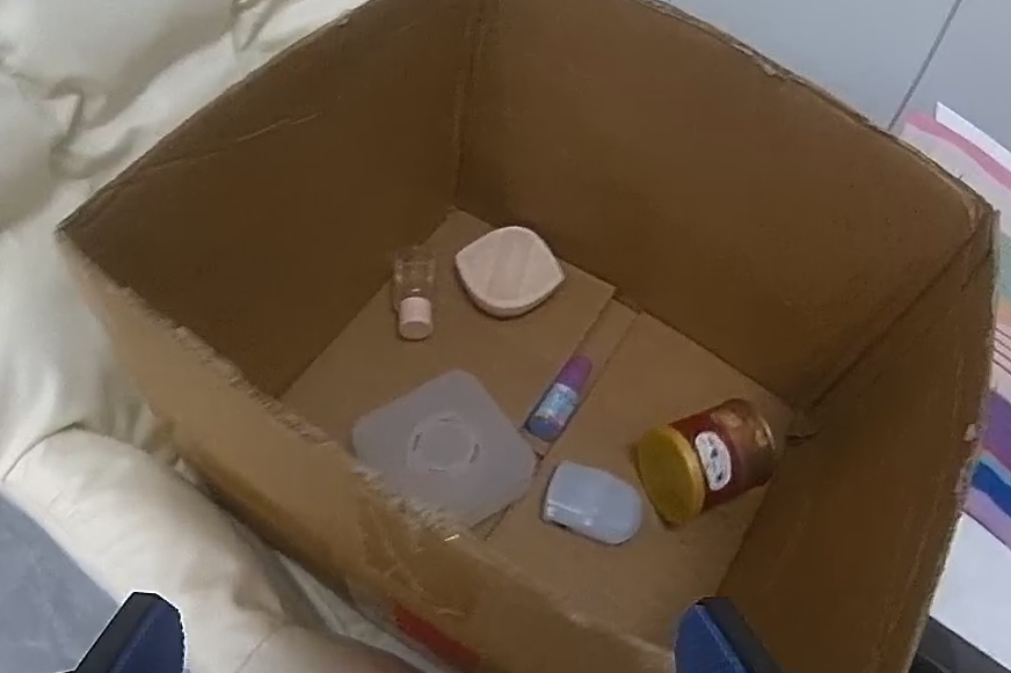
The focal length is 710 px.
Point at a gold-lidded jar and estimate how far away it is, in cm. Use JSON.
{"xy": [704, 458], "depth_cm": 35.6}
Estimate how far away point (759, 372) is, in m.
0.435
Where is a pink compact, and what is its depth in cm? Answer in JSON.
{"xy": [511, 269], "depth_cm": 45.4}
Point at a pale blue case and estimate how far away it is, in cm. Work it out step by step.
Location: (593, 507)
Edges: (581, 537), (608, 471)
Apparent size = √((608 − 581)² + (537 − 471)²) = 71 px
True size ≈ 4.0 cm
Distance from the camera = focal length × true size ÷ apparent size = 710 × 4.0 ÷ 71 = 40.0 cm
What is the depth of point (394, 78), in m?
0.332
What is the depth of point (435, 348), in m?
0.446
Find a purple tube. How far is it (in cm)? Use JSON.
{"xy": [558, 401], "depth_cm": 42.1}
